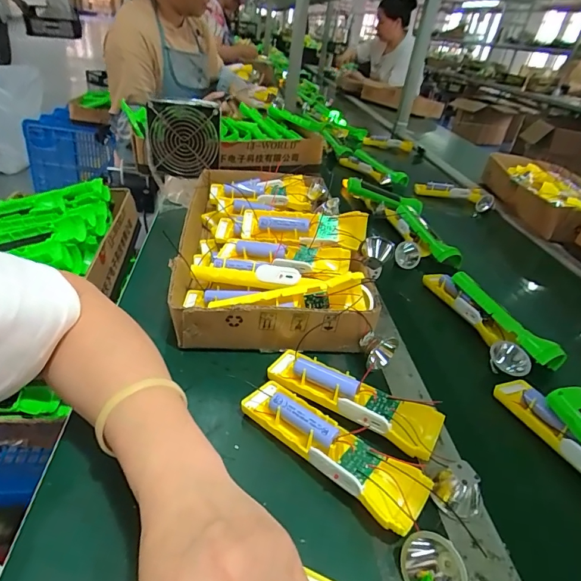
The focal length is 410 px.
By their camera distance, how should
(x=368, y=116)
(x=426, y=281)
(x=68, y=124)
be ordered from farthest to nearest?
(x=368, y=116) > (x=68, y=124) > (x=426, y=281)

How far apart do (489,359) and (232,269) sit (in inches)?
12.55

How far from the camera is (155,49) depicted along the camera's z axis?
42.70 inches

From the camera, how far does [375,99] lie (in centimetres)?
212.9

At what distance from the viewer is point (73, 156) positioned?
1.738m

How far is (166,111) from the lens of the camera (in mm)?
690

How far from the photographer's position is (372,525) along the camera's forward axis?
0.994 ft

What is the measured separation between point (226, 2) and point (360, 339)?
257.5 centimetres

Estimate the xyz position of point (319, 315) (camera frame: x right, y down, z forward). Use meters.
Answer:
(0.030, 0.025, 0.420)

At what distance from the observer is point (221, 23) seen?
2.152m

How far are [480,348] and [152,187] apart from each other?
86.7 cm

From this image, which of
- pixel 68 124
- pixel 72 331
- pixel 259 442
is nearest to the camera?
pixel 72 331

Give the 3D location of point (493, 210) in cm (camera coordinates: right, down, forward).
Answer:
(46.8, -18.5, 95.3)

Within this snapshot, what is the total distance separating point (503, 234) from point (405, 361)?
64.5 cm

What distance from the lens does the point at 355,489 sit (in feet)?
0.992

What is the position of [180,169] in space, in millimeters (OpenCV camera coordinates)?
(-195, -213, 729)

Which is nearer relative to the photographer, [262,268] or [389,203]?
[262,268]

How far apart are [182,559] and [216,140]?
0.654 m

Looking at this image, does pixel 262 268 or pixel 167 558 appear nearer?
pixel 167 558

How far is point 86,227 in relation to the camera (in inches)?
23.80

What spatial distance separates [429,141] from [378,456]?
2.002 meters

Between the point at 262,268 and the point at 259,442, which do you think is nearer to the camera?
the point at 259,442

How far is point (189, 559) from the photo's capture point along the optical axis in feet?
0.604
